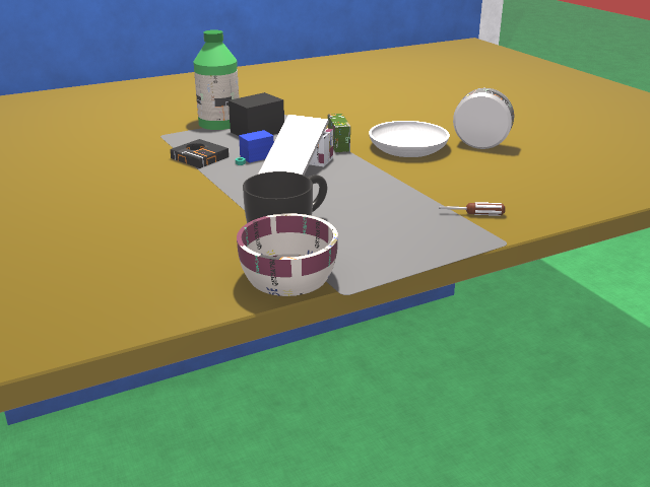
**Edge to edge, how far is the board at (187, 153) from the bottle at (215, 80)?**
8.2 cm

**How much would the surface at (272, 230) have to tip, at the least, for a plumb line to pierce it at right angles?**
85 deg

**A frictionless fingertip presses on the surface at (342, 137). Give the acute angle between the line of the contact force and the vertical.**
90 deg

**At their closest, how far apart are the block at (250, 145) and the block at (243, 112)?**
5.3 cm

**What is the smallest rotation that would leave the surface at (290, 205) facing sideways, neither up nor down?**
1 deg

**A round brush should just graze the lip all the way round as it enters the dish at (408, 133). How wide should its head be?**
11.2 cm

